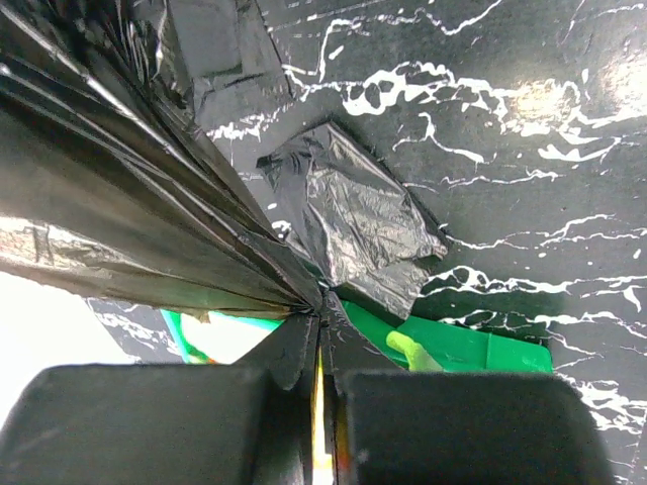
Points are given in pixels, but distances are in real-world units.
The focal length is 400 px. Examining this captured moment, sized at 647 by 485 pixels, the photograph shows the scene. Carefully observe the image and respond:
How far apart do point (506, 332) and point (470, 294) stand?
0.163 ft

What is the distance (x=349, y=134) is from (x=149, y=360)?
55.2cm

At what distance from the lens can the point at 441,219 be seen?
0.292 m

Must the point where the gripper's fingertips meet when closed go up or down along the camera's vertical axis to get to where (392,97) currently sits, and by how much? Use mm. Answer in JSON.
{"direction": "up", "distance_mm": 115}

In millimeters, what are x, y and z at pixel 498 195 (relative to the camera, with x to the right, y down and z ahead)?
(117, -34, 265)

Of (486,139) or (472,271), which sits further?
(472,271)

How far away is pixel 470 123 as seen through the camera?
24.4cm

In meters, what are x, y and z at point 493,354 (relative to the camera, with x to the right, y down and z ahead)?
(0.136, 0.087, 0.315)

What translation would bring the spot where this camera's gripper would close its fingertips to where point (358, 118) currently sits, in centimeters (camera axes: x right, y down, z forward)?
(2.5, -10.7, 12.0)

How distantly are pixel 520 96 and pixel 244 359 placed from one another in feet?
0.729

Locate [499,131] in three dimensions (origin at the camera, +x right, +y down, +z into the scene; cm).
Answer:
(10.7, -7.0, 24.0)

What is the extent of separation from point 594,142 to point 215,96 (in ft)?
0.842

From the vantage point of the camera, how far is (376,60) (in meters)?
0.242

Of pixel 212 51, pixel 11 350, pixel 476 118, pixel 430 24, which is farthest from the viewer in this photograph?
pixel 11 350

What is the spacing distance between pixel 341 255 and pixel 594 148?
176 millimetres

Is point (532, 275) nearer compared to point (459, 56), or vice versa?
point (459, 56)

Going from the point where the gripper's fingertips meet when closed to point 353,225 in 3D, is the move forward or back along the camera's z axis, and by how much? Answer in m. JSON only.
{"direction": "forward", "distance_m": 0.148}

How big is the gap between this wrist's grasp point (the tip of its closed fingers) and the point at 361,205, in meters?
0.154

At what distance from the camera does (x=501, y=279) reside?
304 mm

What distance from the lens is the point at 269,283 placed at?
0.120 meters

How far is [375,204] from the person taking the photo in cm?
29.0

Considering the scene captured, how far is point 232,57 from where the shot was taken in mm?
276

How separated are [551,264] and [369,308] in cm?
14.6

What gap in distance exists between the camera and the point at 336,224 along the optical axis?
0.981 feet

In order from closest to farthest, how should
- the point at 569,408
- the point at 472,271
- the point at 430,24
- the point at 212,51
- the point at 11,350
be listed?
the point at 569,408, the point at 430,24, the point at 212,51, the point at 472,271, the point at 11,350

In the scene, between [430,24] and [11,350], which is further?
[11,350]

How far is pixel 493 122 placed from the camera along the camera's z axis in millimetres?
239
